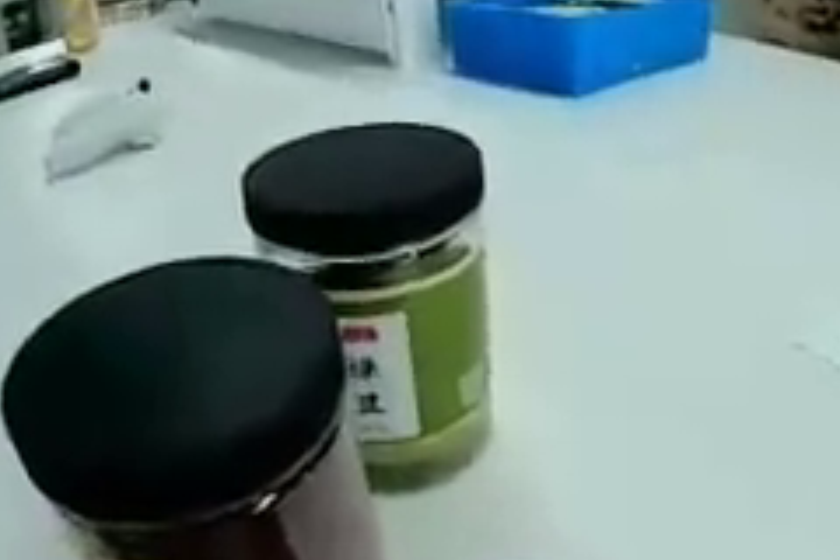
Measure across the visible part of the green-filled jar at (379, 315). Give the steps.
Physical size ≈ 14.0 cm
Opposite edges: (356, 126), (401, 487)
Apparent size = √((401 − 356)² + (487 − 126)²) = 364 px
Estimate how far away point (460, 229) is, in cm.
24.1
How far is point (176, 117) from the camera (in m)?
0.738
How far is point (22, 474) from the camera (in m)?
0.274
